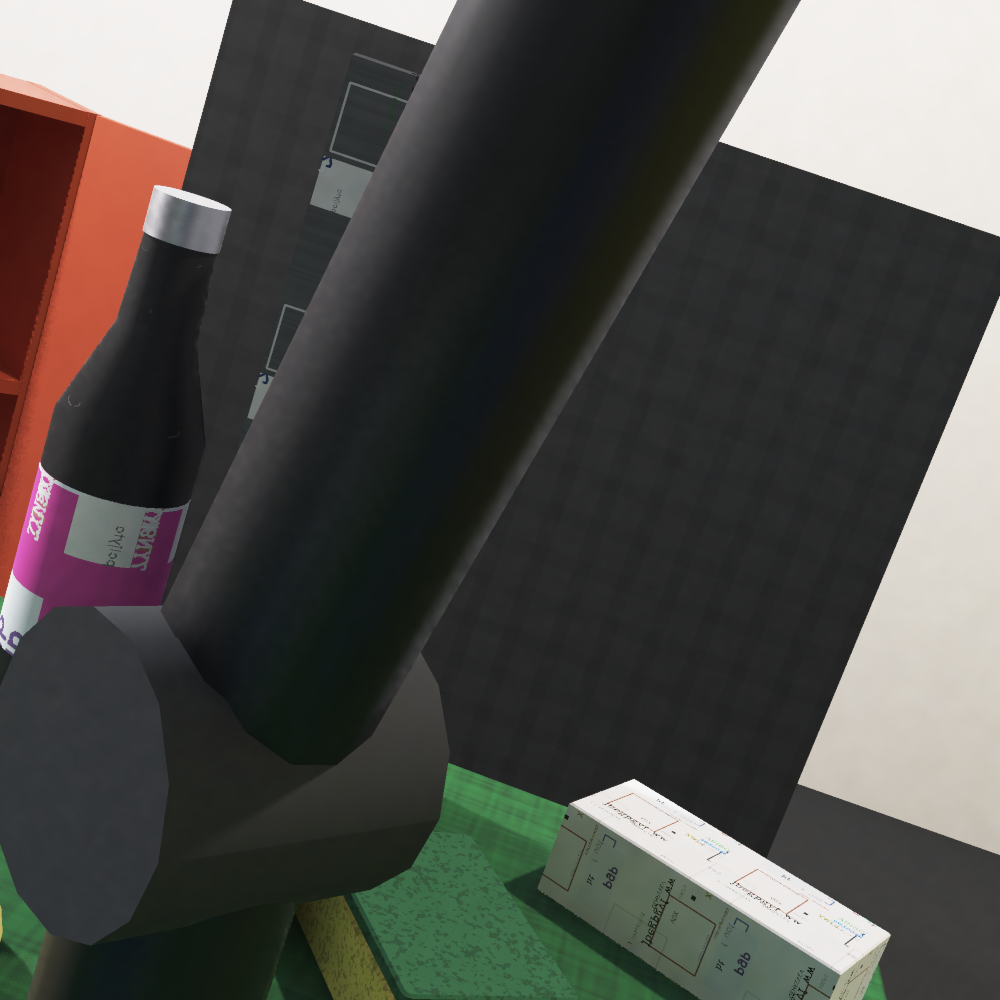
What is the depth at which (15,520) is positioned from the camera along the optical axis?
1643mm

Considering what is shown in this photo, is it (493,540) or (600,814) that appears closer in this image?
(600,814)

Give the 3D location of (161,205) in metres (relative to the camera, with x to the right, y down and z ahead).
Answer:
(-0.126, -0.110, 0.547)

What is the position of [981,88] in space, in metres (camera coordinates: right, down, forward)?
(0.869, -0.743, 2.644)

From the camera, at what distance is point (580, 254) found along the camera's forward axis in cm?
26.8

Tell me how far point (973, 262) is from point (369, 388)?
0.759 metres

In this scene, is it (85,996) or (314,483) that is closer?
(314,483)

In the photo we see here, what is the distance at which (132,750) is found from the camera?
0.994ft

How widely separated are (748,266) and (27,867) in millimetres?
735

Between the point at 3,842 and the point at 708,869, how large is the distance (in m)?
0.331

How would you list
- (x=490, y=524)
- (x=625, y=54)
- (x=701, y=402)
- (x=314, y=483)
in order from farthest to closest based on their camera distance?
(x=701, y=402), (x=490, y=524), (x=314, y=483), (x=625, y=54)

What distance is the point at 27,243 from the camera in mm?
1626

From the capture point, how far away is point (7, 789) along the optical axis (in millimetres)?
337

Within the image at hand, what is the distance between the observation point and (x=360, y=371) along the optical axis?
279 mm

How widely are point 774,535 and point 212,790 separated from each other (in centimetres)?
74.6

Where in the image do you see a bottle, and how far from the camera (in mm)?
(124, 436), 552 mm

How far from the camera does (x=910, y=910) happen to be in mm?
2566

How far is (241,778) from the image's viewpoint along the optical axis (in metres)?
0.307
